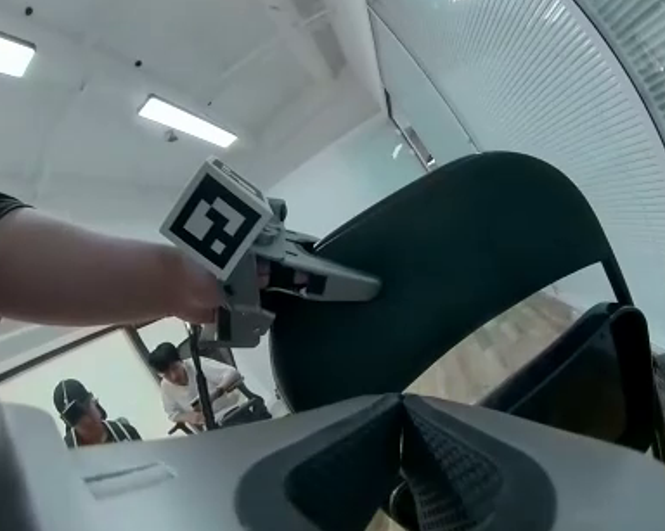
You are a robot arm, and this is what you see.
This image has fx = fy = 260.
[request] I'd like the distance from the camera to the spot at pixel (314, 80). Use meters.
[reply] 3.70 m
[request] Can you see the backrest? (yes/no)
[reply] Yes
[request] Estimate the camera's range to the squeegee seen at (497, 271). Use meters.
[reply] No squeegee in this image
[request] Find the distance between the spot at pixel (340, 177) and the spot at pixel (276, 132). Use meters.
[reply] 1.32 m
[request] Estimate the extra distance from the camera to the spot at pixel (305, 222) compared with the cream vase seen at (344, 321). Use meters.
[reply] No cream vase visible
